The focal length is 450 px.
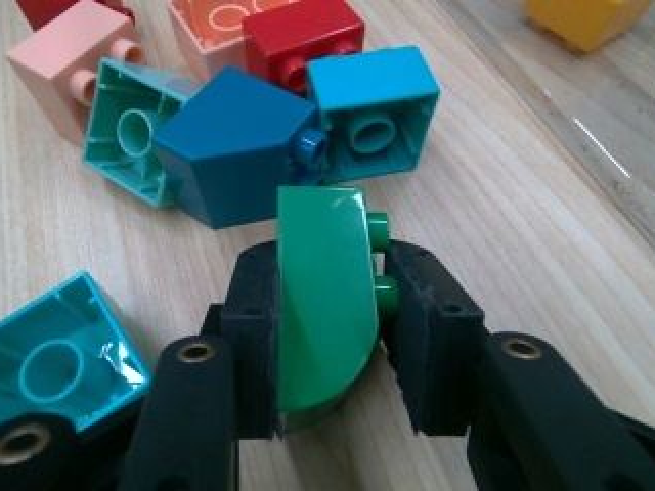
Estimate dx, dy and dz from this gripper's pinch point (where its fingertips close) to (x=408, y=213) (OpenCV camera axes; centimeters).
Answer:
(2.3, -1.6, 2.3)

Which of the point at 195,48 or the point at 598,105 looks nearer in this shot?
the point at 195,48

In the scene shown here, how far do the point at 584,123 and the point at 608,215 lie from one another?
0.120ft

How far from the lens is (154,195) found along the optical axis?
126mm

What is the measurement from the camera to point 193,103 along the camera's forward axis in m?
0.111

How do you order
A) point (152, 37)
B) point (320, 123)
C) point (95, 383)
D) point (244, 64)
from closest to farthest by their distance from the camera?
point (95, 383), point (320, 123), point (244, 64), point (152, 37)

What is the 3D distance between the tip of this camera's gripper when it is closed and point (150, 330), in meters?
0.050

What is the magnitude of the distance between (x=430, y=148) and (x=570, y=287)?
0.058m

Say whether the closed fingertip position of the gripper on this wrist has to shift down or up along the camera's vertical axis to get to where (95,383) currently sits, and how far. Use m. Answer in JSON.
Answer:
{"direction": "down", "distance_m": 0.023}

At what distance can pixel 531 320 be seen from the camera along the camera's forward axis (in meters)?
0.121

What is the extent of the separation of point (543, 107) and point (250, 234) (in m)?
0.110

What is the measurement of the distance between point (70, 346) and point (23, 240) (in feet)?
0.182

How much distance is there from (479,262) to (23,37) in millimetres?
191

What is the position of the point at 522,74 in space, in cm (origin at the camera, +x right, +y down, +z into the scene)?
(7.0, -6.2, 16.6)

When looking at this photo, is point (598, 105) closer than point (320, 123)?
No

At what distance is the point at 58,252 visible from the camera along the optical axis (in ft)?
0.408

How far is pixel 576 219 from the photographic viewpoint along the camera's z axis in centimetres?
13.6

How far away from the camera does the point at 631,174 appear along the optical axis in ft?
0.476

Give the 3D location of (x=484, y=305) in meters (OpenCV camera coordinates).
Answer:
(0.042, 0.016, 0.122)

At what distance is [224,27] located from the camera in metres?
0.141

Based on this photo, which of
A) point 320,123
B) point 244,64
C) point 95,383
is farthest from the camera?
point 244,64

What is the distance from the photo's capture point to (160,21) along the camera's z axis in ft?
0.577

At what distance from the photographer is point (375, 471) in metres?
0.102

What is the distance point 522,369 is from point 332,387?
2.8cm

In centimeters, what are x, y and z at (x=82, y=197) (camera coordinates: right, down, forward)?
(-7.6, -1.5, 13.4)

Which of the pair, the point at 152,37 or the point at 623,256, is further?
the point at 152,37

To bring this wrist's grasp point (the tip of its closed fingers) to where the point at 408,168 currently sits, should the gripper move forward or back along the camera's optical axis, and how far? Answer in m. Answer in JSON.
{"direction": "forward", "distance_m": 0.029}
